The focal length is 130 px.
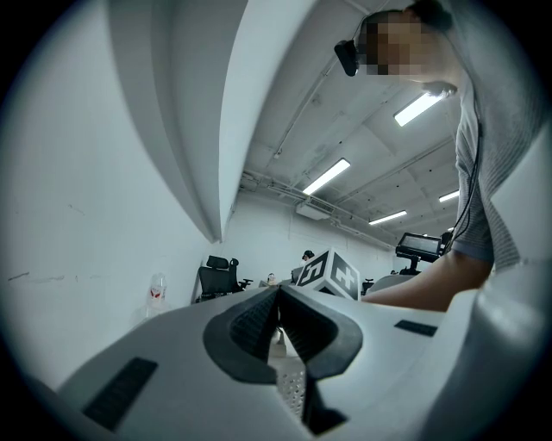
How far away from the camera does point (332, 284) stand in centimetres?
11.6

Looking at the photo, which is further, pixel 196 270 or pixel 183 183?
pixel 196 270

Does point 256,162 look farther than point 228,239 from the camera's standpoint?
No

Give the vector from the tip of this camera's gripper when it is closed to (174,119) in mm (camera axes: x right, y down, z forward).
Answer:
(-332, -374, 177)

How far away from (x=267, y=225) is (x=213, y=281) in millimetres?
2329

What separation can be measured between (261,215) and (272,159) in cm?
167.8

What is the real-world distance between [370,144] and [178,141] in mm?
2876

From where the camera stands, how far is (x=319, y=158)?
251.7cm

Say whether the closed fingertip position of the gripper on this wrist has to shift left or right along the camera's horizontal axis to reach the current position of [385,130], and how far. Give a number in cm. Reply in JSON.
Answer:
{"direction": "right", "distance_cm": 186.7}

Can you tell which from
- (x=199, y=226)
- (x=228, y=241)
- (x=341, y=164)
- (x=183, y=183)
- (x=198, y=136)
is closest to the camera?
(x=198, y=136)

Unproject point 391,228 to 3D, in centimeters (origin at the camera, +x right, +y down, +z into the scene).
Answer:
(481.6, 37.8, 444.2)

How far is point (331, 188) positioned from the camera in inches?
133.51

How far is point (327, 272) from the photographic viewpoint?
12.5cm

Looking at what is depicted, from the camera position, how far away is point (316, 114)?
168.6 cm

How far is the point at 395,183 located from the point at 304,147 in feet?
8.442

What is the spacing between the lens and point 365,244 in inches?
195.82

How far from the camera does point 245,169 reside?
2.942 meters

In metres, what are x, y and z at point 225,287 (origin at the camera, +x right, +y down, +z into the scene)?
(-0.815, 1.081, 1.863)

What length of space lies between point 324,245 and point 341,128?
3505 millimetres

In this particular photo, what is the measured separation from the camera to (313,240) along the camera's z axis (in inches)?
164.62

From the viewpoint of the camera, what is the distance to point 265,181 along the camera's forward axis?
3.302m

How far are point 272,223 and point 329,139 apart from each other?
2655mm

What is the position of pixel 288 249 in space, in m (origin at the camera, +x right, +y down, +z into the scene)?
(0.356, 0.894, 3.845)

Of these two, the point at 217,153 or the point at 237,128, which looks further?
the point at 237,128

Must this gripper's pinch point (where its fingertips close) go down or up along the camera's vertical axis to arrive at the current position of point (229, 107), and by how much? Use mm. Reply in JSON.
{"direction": "up", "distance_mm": 417}

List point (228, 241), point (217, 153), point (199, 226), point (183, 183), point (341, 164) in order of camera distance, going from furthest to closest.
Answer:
point (228, 241) > point (341, 164) > point (199, 226) > point (183, 183) > point (217, 153)

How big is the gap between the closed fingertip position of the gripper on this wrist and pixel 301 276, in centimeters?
7.6
